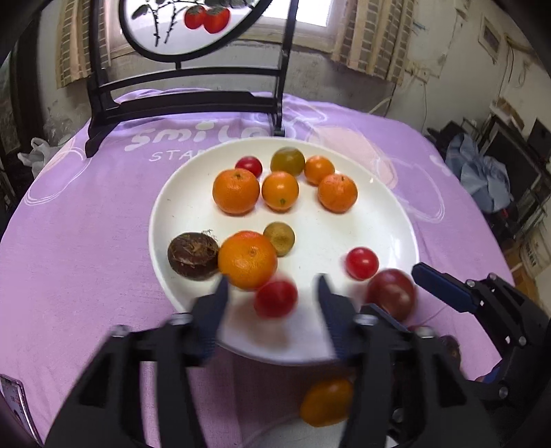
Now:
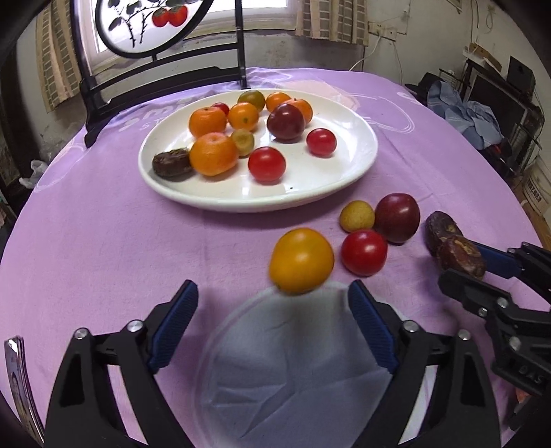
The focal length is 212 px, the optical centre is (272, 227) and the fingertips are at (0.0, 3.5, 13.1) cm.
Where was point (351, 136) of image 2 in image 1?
[390, 238]
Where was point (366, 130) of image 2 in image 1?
[408, 232]
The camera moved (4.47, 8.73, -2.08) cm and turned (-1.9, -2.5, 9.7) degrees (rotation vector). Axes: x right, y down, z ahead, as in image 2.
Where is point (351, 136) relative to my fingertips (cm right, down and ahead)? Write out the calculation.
In image 1: (390, 238)
Lens distortion: too large to triangulate
Depth ≈ 22.0 cm
Right of the camera ≈ 9.2 cm
Down from the camera ≈ -10.6 cm
From the fingertips = (right, down, depth) - fingertips = (9.2, -10.6, 22.0) - (0.0, 3.5, 13.1) = (9.2, -14.1, 8.9) cm
Between the fingers? no
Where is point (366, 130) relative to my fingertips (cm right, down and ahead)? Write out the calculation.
In image 1: (408, 232)
Lens distortion: too large to triangulate
Depth ≈ 20.1 cm
Right of the camera ≈ 10.5 cm
Down from the camera ≈ -10.7 cm
From the fingertips = (right, down, depth) - fingertips = (10.5, -10.7, 20.1) - (0.0, 3.5, 13.1) = (10.5, -14.2, 7.0) cm
Between the fingers? no
